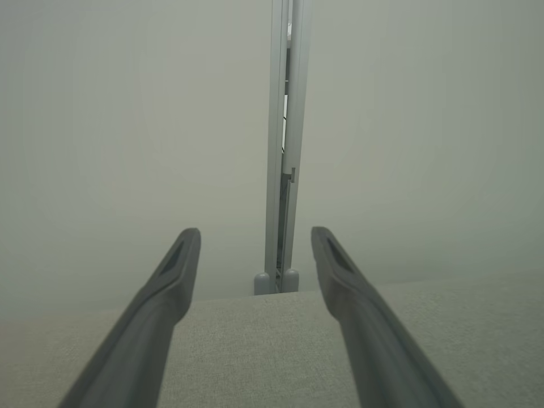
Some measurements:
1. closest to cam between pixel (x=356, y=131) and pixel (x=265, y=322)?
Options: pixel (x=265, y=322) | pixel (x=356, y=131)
pixel (x=265, y=322)
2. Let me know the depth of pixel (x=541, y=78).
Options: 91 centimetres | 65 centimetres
65 centimetres
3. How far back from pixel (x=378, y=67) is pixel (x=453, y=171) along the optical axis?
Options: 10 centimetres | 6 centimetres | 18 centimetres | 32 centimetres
10 centimetres
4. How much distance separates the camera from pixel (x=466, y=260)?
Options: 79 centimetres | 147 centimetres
79 centimetres
